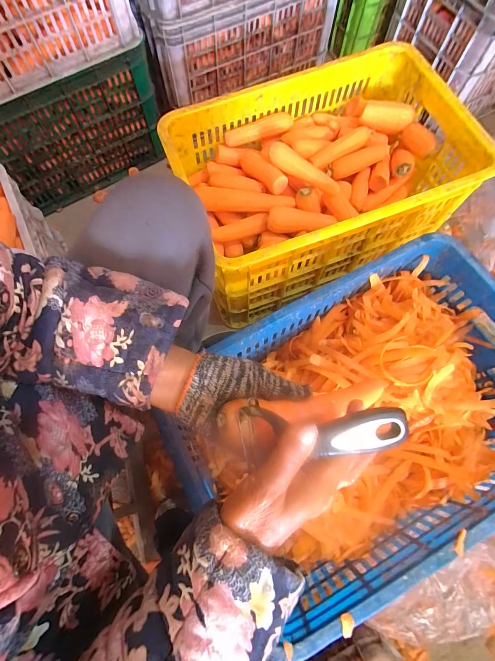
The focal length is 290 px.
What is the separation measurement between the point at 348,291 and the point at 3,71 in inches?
29.35

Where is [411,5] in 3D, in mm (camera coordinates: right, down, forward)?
(409, -810, 812)

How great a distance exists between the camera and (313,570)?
0.407 metres

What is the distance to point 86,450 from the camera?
0.305 metres

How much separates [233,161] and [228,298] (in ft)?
0.962

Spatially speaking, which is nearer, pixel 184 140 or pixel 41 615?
pixel 41 615

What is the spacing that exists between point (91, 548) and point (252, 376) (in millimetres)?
253

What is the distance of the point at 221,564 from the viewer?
0.595 feet

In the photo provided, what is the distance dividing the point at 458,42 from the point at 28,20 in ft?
2.929

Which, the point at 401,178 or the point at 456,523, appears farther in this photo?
the point at 401,178

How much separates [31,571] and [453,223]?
1.023m

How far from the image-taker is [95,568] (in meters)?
0.278

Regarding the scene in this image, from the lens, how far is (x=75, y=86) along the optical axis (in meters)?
0.634

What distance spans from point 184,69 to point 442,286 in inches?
31.44

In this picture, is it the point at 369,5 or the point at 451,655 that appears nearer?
the point at 451,655

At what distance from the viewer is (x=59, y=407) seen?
305mm

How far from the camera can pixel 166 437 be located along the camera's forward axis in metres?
0.371

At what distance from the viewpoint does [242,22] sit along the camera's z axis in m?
0.753

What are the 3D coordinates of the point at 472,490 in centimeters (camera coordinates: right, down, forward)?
(29.3, 21.1, 38.7)

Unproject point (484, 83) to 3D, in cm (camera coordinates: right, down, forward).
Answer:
(58.2, -60.4, 79.4)

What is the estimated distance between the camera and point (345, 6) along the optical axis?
919 mm

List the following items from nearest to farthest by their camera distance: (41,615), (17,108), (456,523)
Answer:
1. (41,615)
2. (456,523)
3. (17,108)

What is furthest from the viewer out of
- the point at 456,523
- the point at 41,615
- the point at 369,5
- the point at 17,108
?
the point at 369,5
